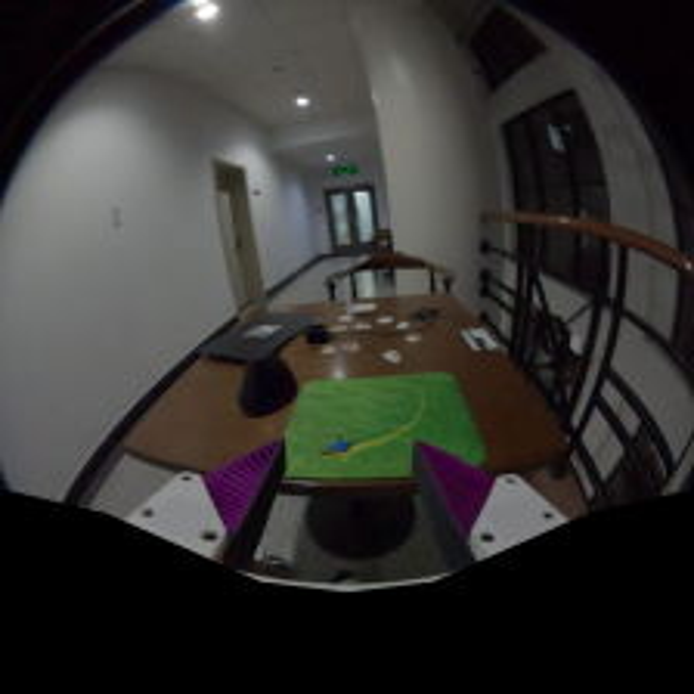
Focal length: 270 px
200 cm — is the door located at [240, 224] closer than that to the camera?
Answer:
No.
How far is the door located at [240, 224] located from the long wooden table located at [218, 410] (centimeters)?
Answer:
363.1 cm.
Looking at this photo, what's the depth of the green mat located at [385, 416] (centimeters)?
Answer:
36.8 cm.
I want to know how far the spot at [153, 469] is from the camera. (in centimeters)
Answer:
114.3 cm.
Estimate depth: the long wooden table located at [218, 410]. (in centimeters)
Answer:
41.7 cm.
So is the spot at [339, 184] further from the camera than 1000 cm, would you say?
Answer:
No.
